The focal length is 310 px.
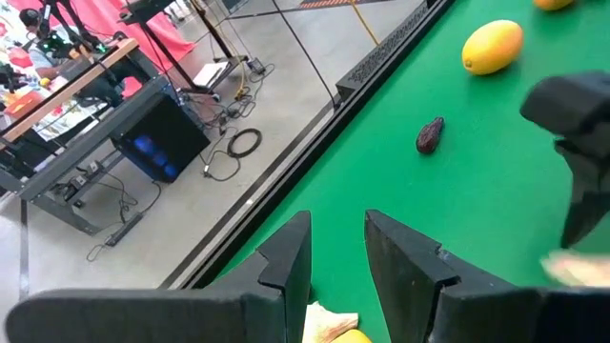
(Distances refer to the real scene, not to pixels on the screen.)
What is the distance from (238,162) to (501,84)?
186.5cm

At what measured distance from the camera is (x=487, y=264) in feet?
0.853

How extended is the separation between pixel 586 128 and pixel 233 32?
14.346ft

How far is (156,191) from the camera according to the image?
2.315 m

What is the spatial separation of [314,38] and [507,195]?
2.956 m

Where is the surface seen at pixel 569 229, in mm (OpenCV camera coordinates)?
(176, 37, 206)

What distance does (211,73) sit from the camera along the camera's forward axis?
118.07 inches

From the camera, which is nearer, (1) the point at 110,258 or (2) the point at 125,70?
(1) the point at 110,258

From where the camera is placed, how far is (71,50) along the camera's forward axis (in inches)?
80.19

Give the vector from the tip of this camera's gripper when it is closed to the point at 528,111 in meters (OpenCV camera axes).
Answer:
(0.131, -0.059, 0.086)

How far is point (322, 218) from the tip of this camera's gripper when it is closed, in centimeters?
26.1

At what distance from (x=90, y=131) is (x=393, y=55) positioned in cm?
230.2

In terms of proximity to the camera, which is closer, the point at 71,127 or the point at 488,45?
the point at 488,45

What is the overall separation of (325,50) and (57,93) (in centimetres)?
194.3

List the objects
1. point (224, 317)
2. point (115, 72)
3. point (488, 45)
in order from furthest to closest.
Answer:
point (115, 72), point (488, 45), point (224, 317)

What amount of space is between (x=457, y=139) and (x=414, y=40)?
24.6cm

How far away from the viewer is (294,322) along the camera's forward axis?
0.080 meters

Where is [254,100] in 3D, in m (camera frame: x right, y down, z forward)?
(-0.444, -0.625, 2.602)

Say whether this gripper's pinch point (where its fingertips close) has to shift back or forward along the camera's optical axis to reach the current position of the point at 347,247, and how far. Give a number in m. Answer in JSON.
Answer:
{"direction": "forward", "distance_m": 0.219}

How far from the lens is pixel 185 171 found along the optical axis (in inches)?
91.65

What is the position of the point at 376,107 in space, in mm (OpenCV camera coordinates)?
(102, -101, 463)

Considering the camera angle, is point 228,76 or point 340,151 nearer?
point 340,151

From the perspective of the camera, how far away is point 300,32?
3.167m

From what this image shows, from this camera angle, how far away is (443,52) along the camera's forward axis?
47.8cm

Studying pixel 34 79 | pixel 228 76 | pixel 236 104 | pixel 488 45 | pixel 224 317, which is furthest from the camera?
pixel 228 76

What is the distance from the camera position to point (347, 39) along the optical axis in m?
2.621

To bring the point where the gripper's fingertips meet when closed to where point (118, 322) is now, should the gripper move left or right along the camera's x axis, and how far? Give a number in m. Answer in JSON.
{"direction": "left", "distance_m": 0.032}
